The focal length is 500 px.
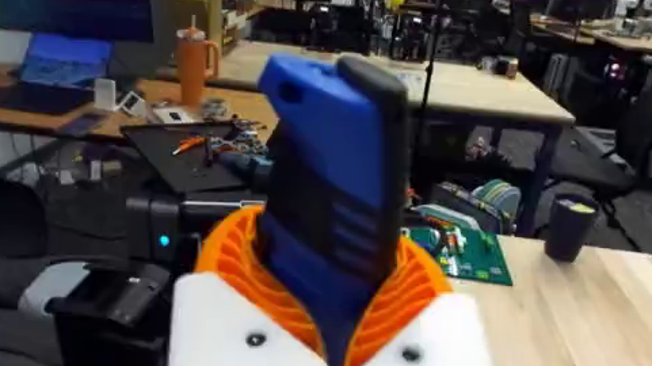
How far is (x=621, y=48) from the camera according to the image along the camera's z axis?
3.562 metres

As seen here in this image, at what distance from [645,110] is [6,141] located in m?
3.458

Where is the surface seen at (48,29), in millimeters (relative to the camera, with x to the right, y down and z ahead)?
(-1075, -596, 1963)

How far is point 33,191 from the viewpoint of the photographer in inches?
72.18

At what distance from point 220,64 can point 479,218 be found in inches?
63.24

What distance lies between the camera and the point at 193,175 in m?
1.022

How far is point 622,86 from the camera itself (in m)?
3.744

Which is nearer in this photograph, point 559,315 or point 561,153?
point 559,315

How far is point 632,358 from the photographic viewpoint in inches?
25.24

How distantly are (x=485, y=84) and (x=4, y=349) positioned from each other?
2.236m

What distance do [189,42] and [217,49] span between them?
480mm

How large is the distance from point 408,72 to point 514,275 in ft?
5.514

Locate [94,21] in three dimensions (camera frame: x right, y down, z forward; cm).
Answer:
(-86.8, -60.7, 189.8)

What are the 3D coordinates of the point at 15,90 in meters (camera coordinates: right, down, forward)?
(-1.096, -0.328, 1.788)

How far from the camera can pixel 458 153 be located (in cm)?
234.7

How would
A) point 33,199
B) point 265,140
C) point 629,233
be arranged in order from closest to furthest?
1. point 265,140
2. point 33,199
3. point 629,233

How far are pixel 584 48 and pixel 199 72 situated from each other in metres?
3.699

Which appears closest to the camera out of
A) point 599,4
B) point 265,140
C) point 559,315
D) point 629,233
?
point 559,315

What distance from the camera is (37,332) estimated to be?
1.142 feet

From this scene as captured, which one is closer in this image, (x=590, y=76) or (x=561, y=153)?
(x=561, y=153)

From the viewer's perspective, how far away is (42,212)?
68.40 inches

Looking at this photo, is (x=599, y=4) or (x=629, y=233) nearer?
(x=629, y=233)

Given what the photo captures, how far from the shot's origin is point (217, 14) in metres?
2.295
